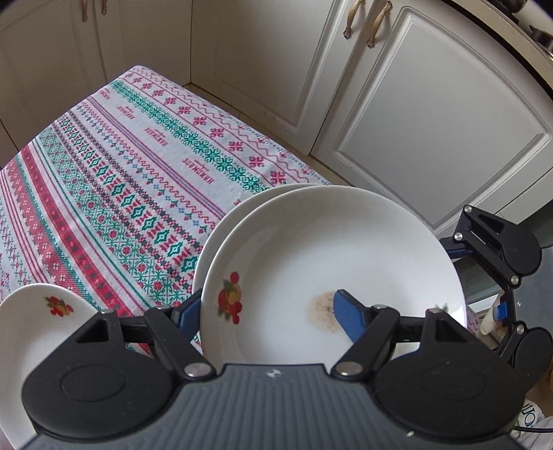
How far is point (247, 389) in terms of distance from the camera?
54mm

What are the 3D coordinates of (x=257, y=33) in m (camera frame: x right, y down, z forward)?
(-0.050, -0.611, 0.618)

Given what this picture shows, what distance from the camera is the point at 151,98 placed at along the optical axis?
26.8 cm

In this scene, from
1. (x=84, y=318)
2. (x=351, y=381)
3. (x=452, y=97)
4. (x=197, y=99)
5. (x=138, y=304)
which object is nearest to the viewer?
(x=351, y=381)

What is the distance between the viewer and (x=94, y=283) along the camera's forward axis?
175mm

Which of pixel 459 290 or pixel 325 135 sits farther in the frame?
pixel 325 135

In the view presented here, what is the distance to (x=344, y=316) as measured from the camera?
0.131 meters

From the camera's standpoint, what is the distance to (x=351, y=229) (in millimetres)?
175

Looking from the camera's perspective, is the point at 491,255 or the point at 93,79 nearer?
the point at 491,255

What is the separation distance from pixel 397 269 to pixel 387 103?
0.578 metres

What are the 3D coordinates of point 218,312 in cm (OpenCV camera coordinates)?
(-3.1, 4.4, 13.5)

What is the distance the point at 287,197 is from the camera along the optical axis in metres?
0.162

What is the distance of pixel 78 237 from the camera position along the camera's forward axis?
0.609 ft

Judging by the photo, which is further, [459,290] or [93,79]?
[93,79]

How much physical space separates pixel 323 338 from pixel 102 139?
298 mm

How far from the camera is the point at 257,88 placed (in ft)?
2.607

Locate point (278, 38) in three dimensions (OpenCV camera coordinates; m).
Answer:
(0.014, -0.567, 0.595)

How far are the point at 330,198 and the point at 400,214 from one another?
53 mm

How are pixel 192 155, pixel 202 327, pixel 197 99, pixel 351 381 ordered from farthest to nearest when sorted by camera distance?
pixel 197 99, pixel 192 155, pixel 202 327, pixel 351 381

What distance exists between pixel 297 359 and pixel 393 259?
0.098 meters

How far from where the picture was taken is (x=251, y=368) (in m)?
0.062

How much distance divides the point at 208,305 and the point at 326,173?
81.9 cm

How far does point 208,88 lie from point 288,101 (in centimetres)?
40.8
